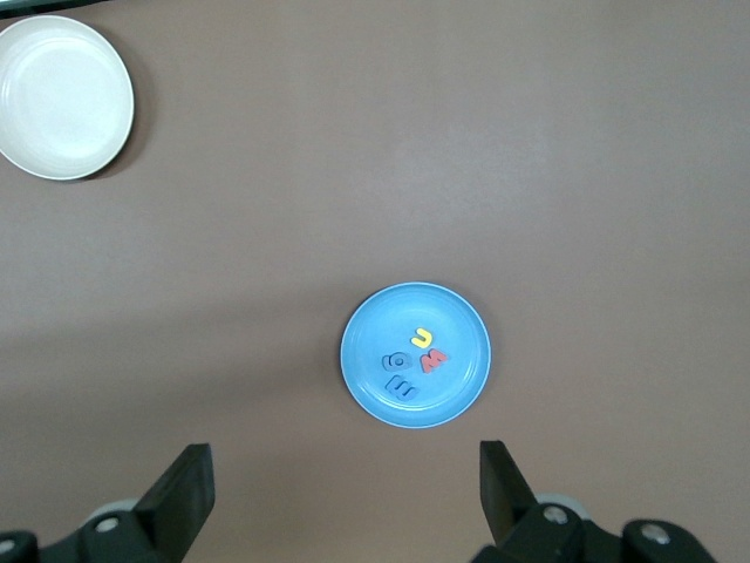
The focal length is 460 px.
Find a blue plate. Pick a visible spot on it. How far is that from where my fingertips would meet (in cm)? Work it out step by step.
Where the fingertips would meet: pixel (347, 448), depth ≈ 16.4 cm
Blue plate: pixel (415, 345), depth ≈ 61.6 cm
Ahead = object depth − fingertip depth = 61.6 − 16.4 = 45.2 cm
Right of the fingertips ≈ 6.2 cm
Down from the fingertips ≈ 2.4 cm
Total distance = √(ahead² + right² + down²) = √(45.2² + 6.2² + 2.4²) = 45.7 cm
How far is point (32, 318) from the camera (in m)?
0.623
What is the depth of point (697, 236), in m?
0.597
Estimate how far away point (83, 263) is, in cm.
61.3
